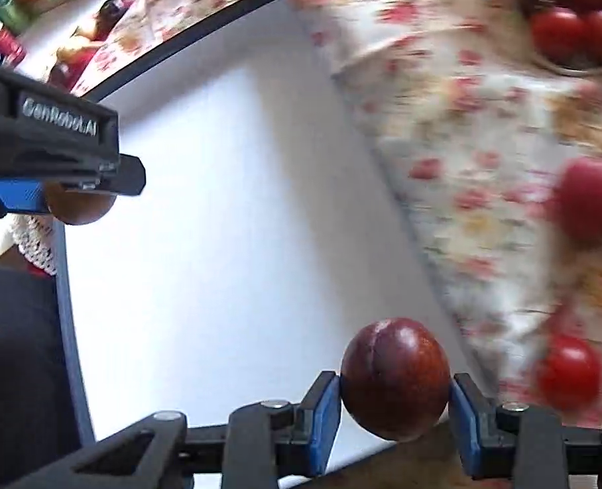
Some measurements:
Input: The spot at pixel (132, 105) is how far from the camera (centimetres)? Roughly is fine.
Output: It's 40 cm away.
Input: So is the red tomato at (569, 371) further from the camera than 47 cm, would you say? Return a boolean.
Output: False
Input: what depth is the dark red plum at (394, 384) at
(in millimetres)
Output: Roughly 118 mm from the viewpoint.
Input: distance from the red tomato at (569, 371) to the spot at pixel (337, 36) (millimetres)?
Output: Around 272 mm, point to point.
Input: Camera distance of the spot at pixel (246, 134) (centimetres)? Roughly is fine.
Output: Roughly 35 cm.
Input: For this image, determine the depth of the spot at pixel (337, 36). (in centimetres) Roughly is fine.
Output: Around 34 cm.
